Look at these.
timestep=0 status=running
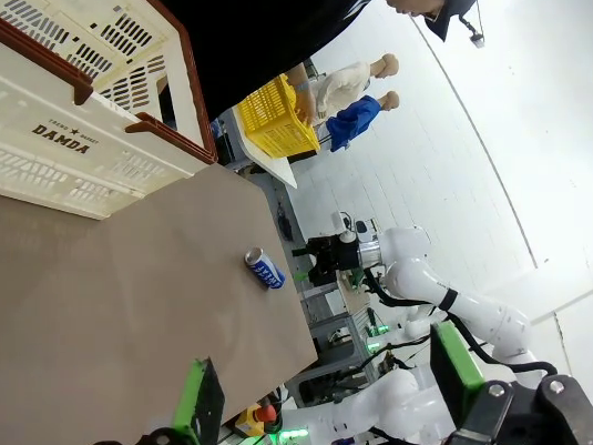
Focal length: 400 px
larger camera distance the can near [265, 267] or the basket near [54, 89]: the can
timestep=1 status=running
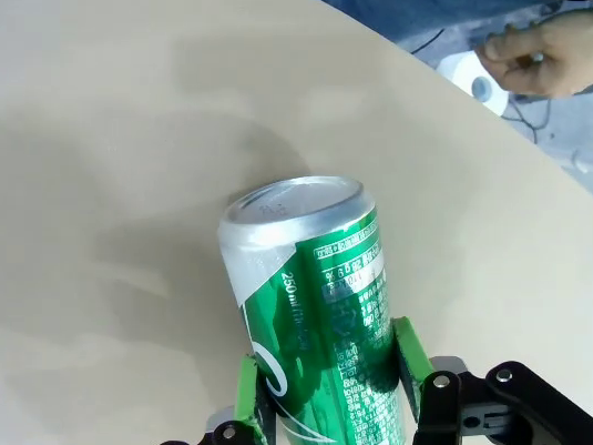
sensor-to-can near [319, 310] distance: 4.4 inches
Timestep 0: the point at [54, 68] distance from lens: 10.1 inches
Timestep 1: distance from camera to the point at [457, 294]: 7.6 inches
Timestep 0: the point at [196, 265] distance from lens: 31.4 inches
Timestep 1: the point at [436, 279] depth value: 7.3 inches
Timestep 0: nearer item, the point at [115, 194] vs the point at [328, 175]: the point at [115, 194]
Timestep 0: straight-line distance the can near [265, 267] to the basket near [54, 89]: 32.4 inches
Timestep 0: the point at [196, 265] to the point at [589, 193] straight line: 152.6 inches
